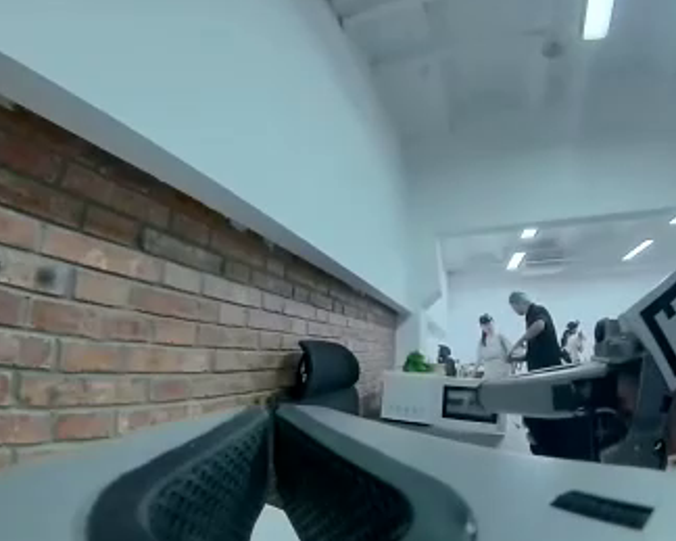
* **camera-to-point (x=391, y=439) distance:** 8.7 cm
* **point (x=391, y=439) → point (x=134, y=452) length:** 7.2 cm
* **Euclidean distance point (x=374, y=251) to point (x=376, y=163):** 60.1 cm
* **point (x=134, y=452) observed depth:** 6.8 cm
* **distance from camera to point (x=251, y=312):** 85.5 cm
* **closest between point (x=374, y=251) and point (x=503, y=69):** point (x=374, y=251)
